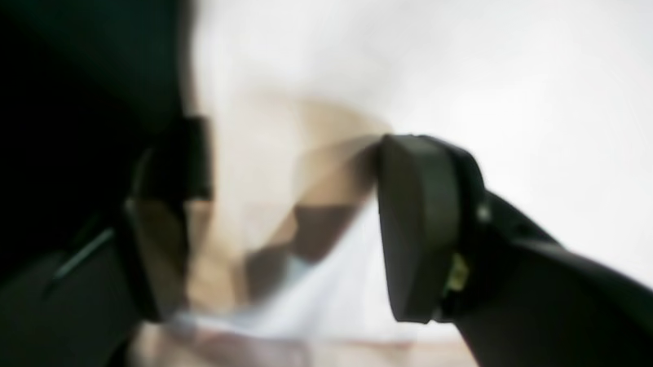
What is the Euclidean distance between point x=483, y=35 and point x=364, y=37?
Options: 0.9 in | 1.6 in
1.6 in
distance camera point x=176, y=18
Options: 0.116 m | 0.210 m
0.116 m
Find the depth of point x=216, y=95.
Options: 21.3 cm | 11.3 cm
11.3 cm
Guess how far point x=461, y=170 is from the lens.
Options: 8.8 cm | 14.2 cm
8.8 cm
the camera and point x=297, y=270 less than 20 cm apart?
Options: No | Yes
Yes
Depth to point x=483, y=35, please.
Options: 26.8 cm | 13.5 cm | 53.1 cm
13.5 cm
